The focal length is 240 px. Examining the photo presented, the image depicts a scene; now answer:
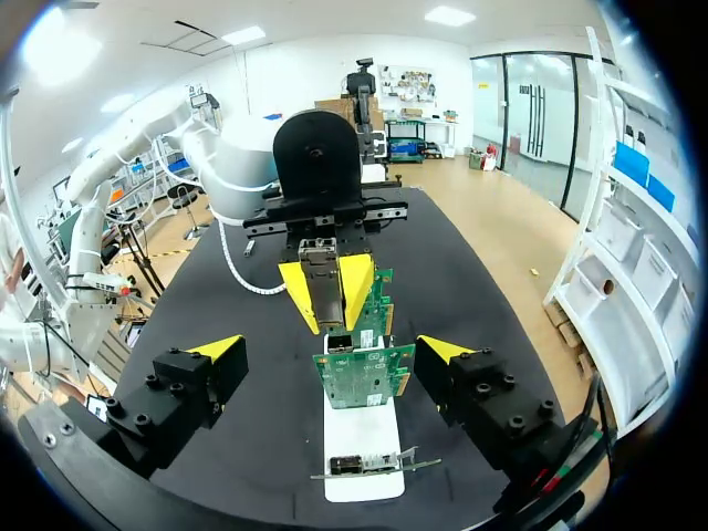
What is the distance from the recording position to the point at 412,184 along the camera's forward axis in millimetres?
2786

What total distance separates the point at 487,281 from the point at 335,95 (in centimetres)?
407.2

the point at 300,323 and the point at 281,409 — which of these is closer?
the point at 281,409

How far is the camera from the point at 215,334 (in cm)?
32.7

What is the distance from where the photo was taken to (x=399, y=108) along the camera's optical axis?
3514 millimetres

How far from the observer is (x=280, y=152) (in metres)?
0.157

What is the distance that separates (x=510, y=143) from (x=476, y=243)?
3020 millimetres

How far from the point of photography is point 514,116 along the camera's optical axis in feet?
8.465

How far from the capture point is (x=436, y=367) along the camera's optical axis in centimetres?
7.8

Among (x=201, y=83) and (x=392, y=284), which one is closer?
(x=392, y=284)

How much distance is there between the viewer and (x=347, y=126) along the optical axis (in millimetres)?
148

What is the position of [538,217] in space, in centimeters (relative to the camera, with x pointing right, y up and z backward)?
(226.9, 46.5, -192.2)

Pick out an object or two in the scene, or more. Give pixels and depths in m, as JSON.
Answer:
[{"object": "green network cards", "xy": [365, 375], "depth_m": 0.153}, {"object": "silver optical module", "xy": [322, 290], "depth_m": 0.124}]

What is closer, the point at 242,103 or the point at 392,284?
the point at 392,284

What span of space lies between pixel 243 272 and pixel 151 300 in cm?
182.3

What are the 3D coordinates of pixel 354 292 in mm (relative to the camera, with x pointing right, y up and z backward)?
(9, -21, -139)

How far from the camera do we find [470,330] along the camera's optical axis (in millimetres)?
288

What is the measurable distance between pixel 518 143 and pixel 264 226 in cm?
452.2
